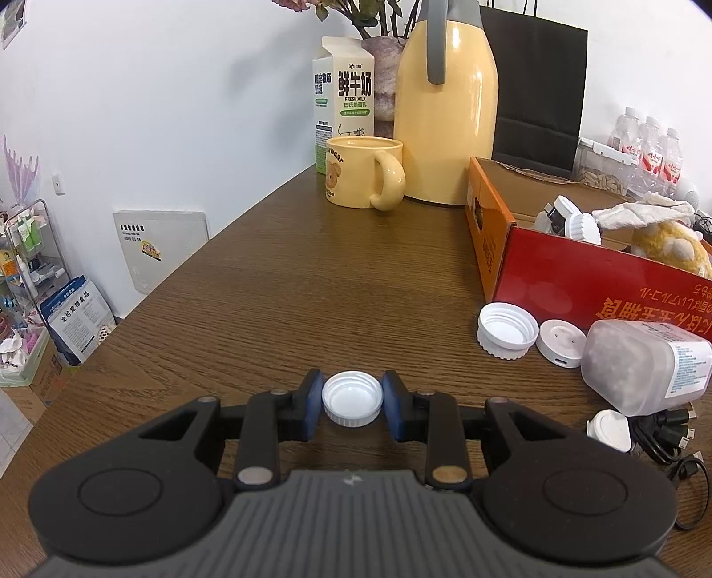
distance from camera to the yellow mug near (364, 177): 14.3 inches
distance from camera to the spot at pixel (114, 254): 39.4 inches
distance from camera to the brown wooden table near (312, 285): 10.0 inches
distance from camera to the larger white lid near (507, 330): 7.4 inches
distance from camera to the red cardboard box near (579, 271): 7.2 inches
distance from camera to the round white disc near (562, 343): 7.3 inches
